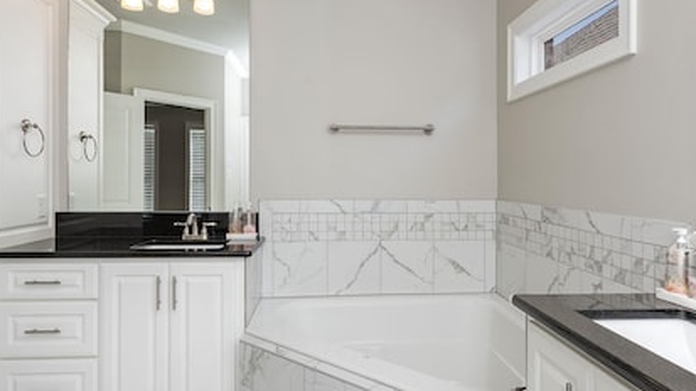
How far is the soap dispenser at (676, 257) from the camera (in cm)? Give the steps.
Opposite edges: (680, 227), (675, 293)
Actual span ≈ 18.6 cm
Span in the image = √((680 − 675)² + (293 − 227)²) = 66 px
Focal length ≈ 540 px
Distance = focal length × actual span / span in the image = 540 × 18.6 / 66 = 152.2 cm
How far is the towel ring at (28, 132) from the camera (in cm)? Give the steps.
Opposite edges: (28, 118), (33, 158)
Actual span ≈ 19.2 cm
Span in the image = √((33 − 28)² + (158 − 118)²) = 40 px
Distance = focal length × actual span / span in the image = 540 × 19.2 / 40 = 259.2 cm
